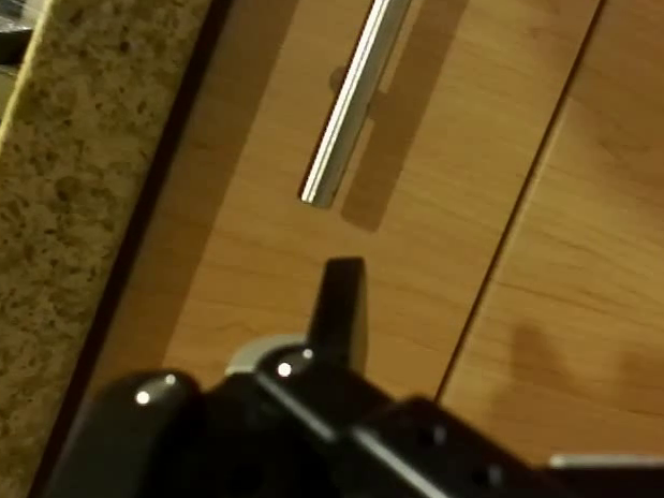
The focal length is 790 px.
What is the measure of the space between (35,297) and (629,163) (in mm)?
211

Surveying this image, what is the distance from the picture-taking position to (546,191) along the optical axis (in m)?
0.290

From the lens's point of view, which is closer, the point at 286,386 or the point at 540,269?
the point at 286,386

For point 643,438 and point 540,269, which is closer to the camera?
point 540,269

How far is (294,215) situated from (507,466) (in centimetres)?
19.7

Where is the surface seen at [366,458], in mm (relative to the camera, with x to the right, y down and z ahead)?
(4, 24, 92)

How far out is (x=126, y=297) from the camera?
27.7 cm

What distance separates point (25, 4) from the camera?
74.6cm

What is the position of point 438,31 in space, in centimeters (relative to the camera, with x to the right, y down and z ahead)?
(3.7, -7.6, 27.1)

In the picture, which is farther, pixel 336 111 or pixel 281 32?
pixel 281 32

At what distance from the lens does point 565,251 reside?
0.974 feet

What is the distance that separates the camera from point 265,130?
10.62 inches

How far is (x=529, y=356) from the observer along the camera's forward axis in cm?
30.5

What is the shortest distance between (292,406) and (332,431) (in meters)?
0.011

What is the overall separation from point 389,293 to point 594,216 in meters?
0.086

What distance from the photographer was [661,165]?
0.968 feet

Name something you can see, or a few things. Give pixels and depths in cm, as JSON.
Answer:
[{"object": "speckled countertop", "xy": [87, 86], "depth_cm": 22.8}]

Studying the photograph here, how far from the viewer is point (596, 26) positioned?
279mm
